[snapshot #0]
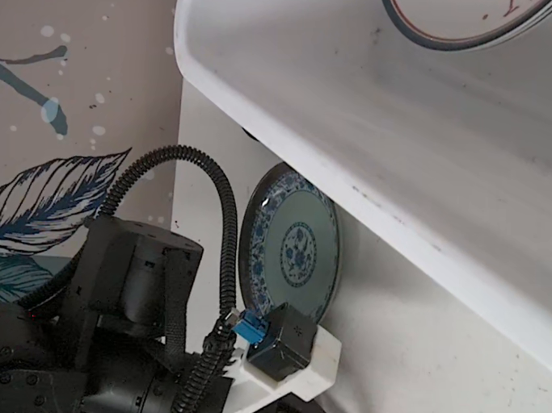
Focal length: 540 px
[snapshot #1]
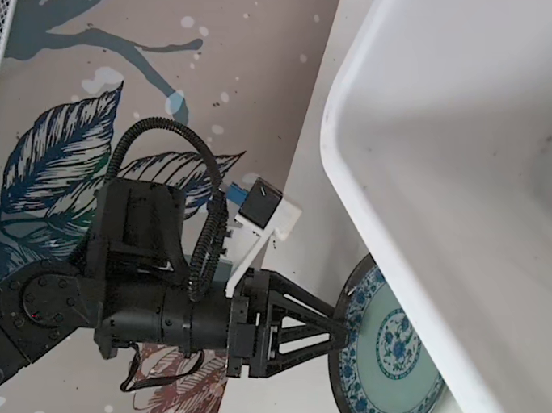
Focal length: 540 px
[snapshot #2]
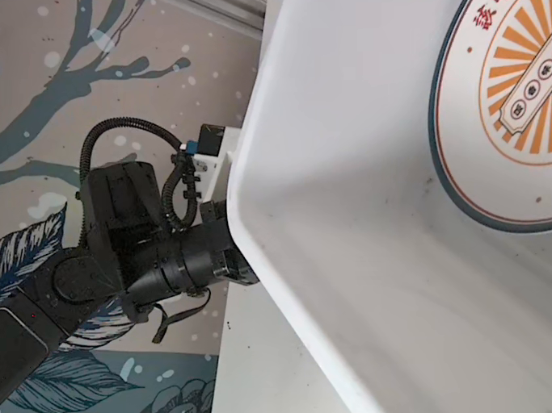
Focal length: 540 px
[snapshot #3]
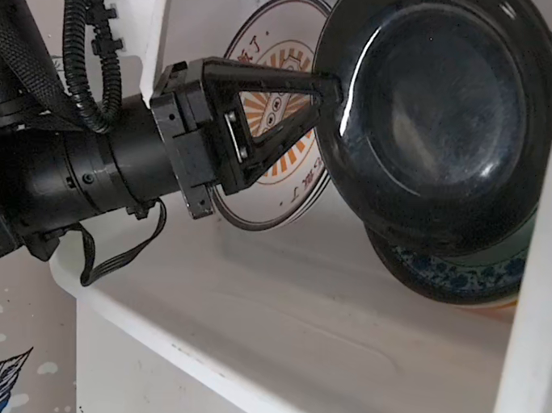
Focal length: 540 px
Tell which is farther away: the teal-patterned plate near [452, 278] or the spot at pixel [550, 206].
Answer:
The teal-patterned plate near [452, 278].
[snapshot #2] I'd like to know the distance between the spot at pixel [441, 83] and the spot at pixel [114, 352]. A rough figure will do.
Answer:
Around 54 cm.
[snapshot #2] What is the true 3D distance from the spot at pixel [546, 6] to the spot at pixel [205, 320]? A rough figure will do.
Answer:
Around 59 cm.
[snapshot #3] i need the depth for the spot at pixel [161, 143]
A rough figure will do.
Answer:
Around 31 cm.
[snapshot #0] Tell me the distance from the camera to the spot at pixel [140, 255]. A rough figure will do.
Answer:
Around 35 cm.
